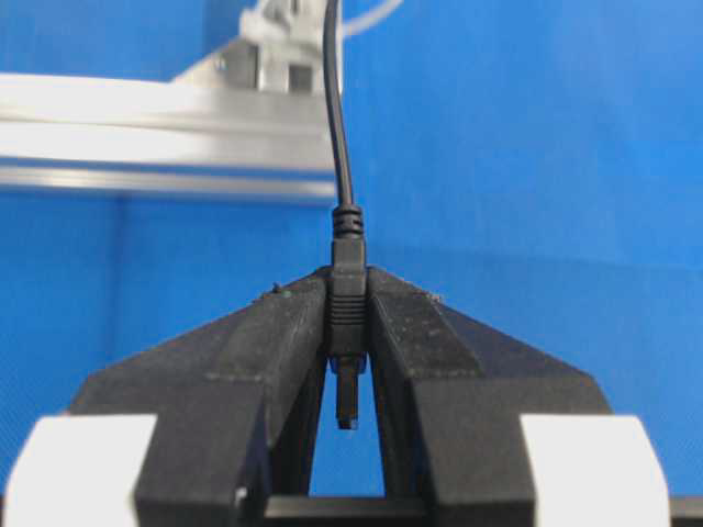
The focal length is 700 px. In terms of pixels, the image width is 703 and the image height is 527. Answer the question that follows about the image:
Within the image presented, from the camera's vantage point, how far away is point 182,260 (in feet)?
0.779

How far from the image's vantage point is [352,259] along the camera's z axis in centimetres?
15.1

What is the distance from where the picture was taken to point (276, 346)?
0.091 m

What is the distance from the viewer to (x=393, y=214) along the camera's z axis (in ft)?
0.839

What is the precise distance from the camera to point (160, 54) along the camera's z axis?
269 mm

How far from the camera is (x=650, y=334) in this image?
25.1 centimetres

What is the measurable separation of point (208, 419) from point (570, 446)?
35mm

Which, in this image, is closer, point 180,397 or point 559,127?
point 180,397

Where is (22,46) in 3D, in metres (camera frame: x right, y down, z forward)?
(-0.119, -0.080, 0.262)

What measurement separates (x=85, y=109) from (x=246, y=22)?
59mm

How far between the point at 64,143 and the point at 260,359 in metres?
0.162

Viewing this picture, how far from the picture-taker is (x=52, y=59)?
0.262 metres

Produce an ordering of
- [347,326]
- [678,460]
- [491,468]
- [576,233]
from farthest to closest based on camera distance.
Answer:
1. [576,233]
2. [678,460]
3. [347,326]
4. [491,468]

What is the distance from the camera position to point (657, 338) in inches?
9.88

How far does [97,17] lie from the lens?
0.273m

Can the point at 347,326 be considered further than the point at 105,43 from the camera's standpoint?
No

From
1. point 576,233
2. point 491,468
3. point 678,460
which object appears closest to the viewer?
point 491,468

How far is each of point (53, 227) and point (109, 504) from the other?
0.194 meters

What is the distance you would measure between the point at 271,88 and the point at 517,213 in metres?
0.102

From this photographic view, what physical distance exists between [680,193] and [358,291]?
7.51 inches

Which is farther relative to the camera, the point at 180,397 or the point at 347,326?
the point at 347,326

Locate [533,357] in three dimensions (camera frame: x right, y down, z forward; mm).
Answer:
(24, 12, 85)

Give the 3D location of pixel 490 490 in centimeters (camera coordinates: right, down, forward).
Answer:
(1.3, 2.0, 6.1)
